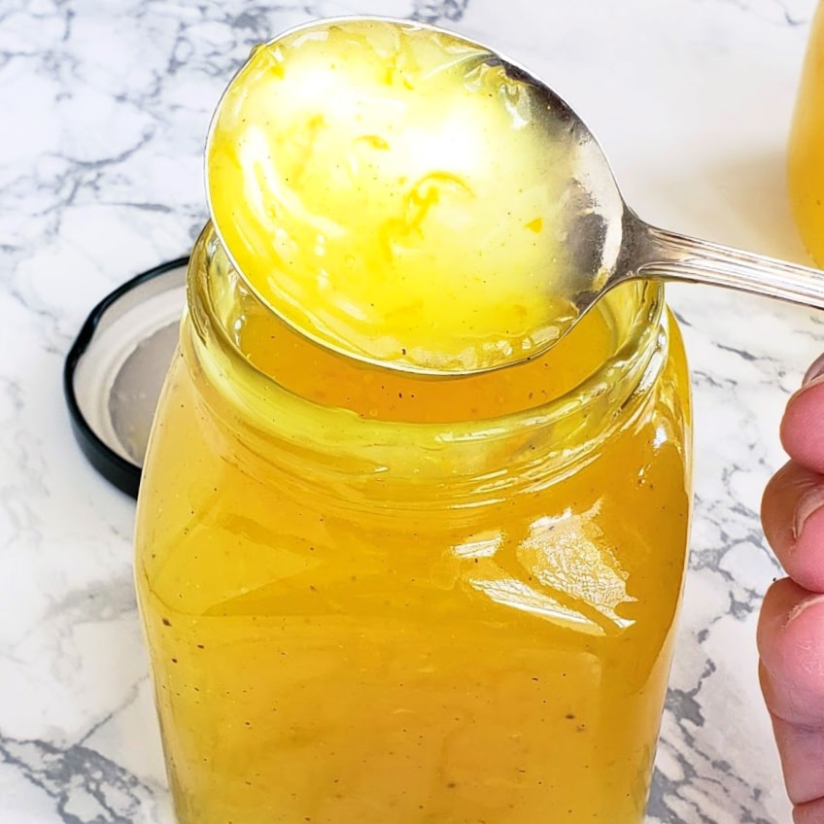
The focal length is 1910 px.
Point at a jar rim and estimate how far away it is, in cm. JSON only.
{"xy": [378, 433], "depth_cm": 26.1}
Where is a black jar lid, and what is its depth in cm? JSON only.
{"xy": [123, 370], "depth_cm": 41.2}
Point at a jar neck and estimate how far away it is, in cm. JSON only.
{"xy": [416, 435], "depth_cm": 26.0}
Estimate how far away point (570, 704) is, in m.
0.284
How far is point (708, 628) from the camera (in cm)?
36.3
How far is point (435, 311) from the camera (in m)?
0.284
